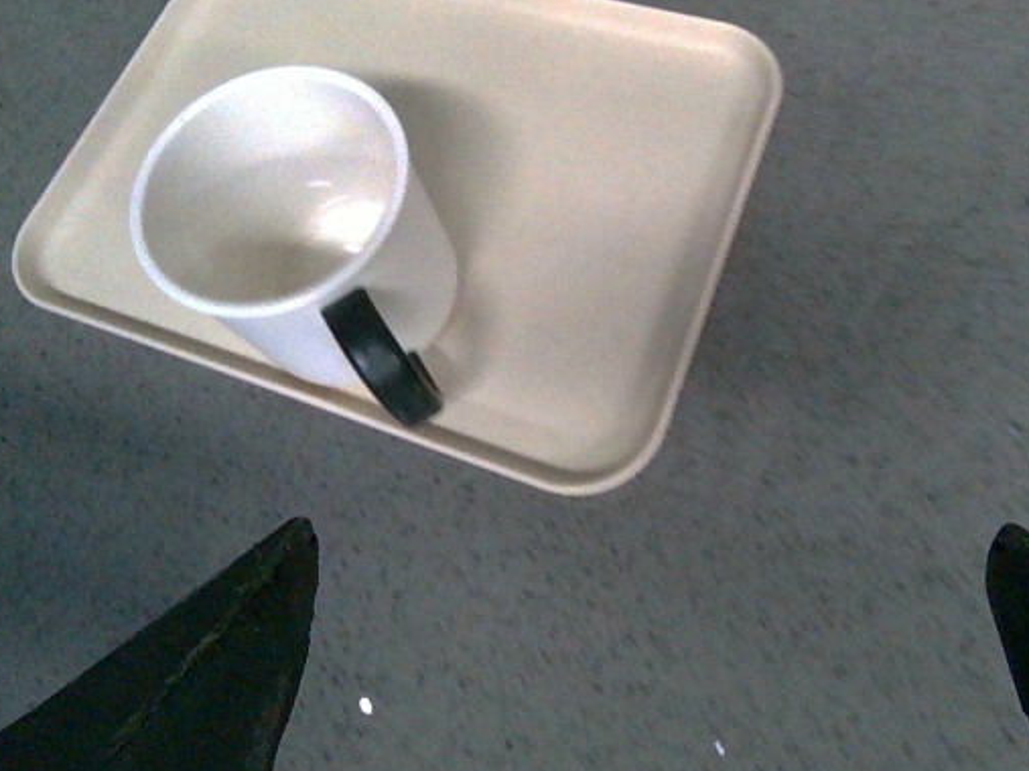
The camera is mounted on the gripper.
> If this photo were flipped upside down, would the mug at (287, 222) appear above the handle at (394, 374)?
No
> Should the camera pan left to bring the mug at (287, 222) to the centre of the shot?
Yes
